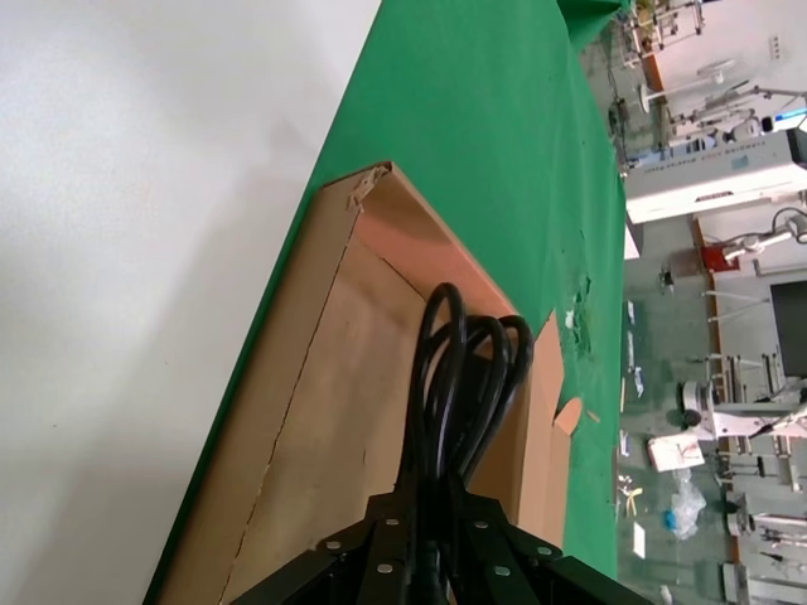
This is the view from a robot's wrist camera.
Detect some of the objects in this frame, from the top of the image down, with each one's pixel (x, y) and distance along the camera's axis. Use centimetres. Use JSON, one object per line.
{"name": "green cloth", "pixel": [488, 107], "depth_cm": 45.9}
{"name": "white equipment box", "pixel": [769, 165], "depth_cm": 245.6}
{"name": "brown cardboard box", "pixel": [314, 426], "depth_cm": 24.3}
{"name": "clear plastic bag", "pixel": [687, 502], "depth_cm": 403.0}

